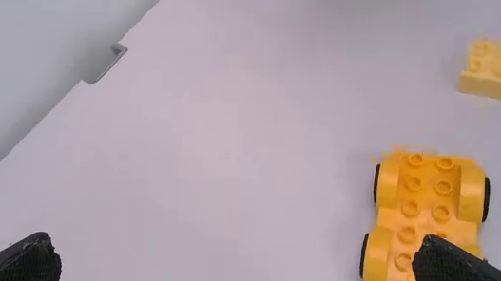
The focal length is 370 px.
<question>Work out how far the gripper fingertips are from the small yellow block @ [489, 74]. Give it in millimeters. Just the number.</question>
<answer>244</answer>
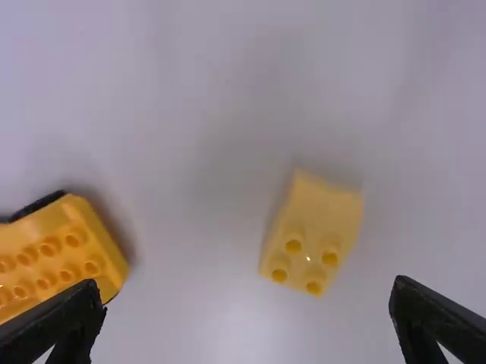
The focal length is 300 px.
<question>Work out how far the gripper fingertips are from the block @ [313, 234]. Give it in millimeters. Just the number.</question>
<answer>45</answer>
